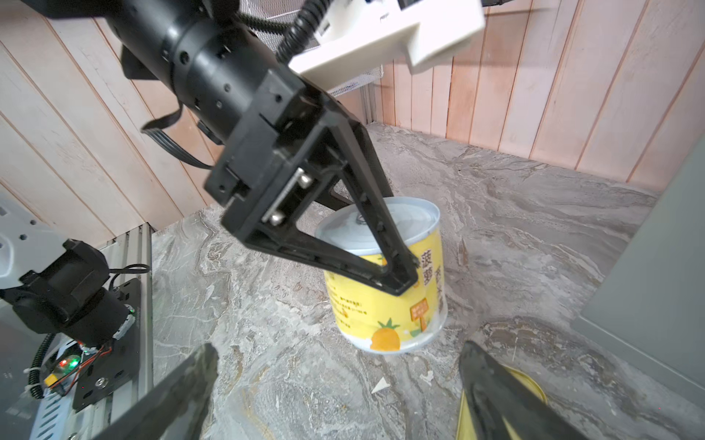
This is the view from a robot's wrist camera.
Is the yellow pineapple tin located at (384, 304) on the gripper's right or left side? Right.
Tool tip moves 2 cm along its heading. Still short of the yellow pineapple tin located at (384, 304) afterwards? Yes.
